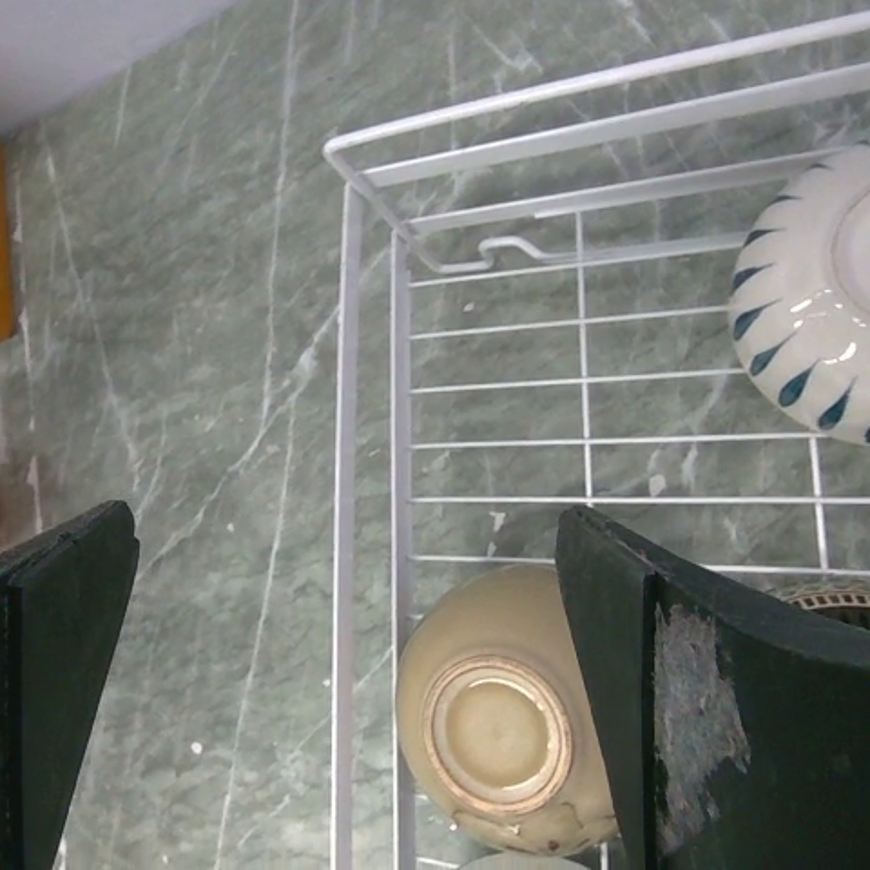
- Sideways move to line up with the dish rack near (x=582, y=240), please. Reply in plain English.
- Just about 4.3 in to the right.
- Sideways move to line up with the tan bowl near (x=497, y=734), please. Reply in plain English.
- Just about 1.8 in to the right.
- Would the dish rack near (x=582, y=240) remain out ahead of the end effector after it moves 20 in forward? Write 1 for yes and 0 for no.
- 0
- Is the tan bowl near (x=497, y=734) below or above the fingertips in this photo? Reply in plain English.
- In the photo, the tan bowl near (x=497, y=734) is below the fingertips.
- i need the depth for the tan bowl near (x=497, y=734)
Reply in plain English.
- It's roughly 9.7 in from the lens.
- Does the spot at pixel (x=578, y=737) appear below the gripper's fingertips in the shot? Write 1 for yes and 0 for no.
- 1.
